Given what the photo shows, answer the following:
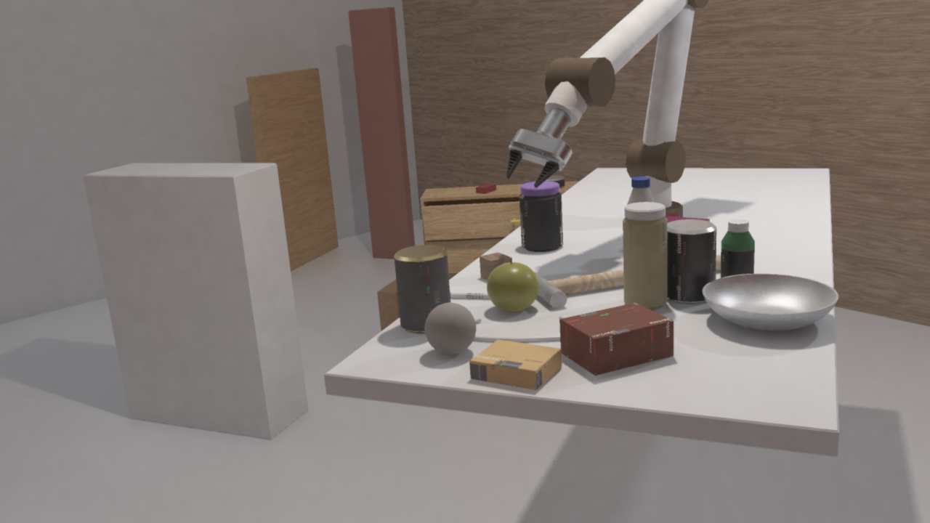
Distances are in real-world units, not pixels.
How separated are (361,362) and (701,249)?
0.50m

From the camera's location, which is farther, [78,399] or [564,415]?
[78,399]

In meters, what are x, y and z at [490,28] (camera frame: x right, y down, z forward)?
(0.142, -1.281, 4.602)

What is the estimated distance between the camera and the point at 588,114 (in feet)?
13.81

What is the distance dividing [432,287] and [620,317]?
0.859 ft

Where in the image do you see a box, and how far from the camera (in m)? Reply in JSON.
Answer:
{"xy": [516, 364], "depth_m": 0.979}

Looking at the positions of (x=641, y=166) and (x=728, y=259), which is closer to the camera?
(x=728, y=259)

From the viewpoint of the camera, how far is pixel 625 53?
144.3 cm

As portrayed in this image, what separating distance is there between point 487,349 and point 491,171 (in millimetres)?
3893

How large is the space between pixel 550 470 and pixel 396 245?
2.40 metres

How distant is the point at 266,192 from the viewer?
2558 mm

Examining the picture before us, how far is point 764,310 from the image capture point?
3.778 feet

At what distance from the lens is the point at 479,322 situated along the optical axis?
1.19 metres

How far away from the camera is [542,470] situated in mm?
2357

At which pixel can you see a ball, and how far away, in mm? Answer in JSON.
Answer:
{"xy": [450, 328], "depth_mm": 1049}

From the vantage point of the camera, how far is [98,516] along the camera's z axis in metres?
2.28

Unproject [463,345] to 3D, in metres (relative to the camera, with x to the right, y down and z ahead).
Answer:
(-0.001, 0.107, 1.062)

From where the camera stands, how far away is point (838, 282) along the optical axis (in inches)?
134.39

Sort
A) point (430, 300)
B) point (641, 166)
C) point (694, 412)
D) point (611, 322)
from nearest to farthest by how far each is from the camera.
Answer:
point (694, 412), point (611, 322), point (430, 300), point (641, 166)
